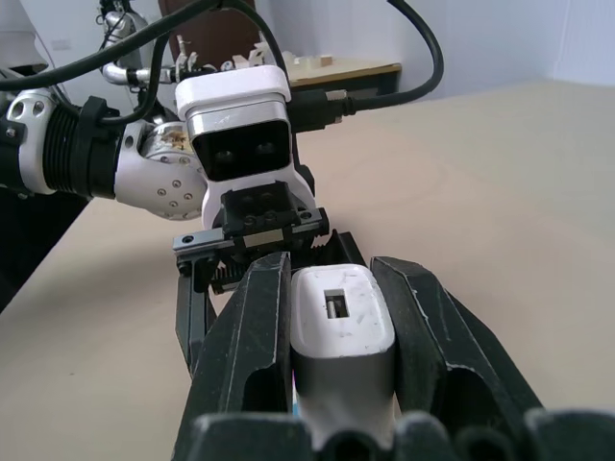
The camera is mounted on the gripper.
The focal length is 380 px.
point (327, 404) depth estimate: 7.9 centimetres
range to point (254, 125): 14.9 centimetres
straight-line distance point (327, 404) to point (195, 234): 11.8 centimetres
